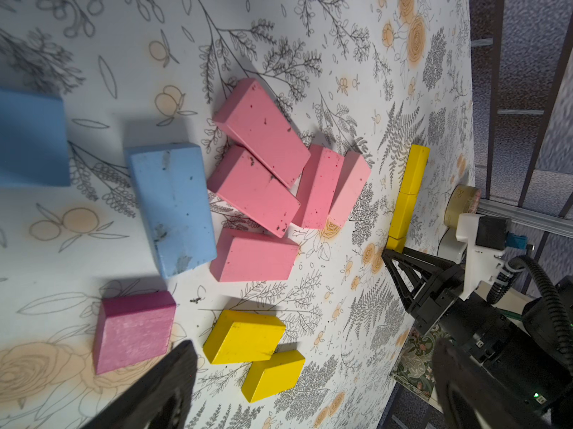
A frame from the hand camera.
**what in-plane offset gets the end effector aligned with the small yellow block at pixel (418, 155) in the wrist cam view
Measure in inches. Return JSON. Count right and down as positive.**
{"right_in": 5.4, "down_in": -0.4}

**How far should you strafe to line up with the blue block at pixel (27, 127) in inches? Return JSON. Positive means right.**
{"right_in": -3.5}

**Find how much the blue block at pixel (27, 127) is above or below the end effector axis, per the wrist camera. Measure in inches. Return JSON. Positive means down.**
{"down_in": -3.0}

